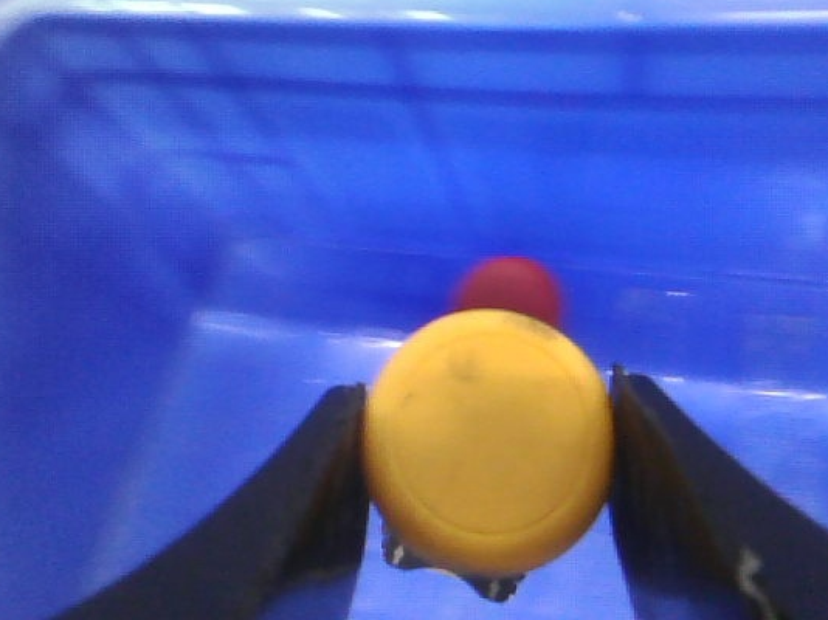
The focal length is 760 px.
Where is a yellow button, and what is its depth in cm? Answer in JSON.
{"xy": [489, 439], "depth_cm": 11.1}
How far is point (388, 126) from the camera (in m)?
0.264
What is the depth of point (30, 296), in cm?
27.1
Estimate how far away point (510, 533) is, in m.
0.105
